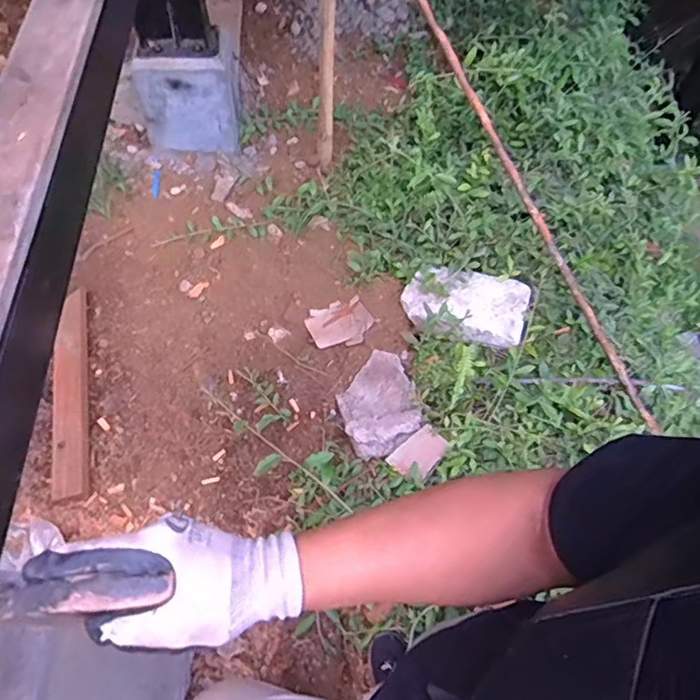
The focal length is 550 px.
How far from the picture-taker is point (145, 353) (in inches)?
59.59

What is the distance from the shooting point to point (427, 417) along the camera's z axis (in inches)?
54.74

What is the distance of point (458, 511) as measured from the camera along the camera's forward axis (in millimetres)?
401

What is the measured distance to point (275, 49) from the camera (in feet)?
7.347

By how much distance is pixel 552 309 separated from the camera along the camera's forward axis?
1.582m

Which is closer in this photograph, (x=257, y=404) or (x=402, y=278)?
(x=257, y=404)

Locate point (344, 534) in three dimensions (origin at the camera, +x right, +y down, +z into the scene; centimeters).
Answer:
(-0.4, 13.1, 39.2)

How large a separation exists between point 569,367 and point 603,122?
3.137 ft

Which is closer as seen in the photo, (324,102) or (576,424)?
(576,424)

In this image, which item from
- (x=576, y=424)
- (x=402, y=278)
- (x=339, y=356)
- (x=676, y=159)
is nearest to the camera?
(x=576, y=424)

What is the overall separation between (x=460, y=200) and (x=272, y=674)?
53.99 inches

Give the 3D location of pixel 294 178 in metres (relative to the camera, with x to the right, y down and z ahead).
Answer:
(-0.202, -0.624, 2.013)

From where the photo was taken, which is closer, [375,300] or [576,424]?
[576,424]

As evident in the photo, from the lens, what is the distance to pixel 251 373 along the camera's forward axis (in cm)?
148.2

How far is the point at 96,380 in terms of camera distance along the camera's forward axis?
1461mm

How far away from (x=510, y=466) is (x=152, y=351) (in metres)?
0.978

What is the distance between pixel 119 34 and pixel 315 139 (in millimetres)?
757

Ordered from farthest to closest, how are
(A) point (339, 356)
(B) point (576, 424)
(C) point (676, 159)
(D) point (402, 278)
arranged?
1. (C) point (676, 159)
2. (D) point (402, 278)
3. (A) point (339, 356)
4. (B) point (576, 424)

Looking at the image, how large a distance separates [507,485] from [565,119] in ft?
5.822

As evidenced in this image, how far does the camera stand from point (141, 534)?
358mm

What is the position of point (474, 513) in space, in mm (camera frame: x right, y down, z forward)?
(90, 118, 399)

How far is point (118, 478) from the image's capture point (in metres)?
1.301

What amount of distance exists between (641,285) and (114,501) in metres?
1.635
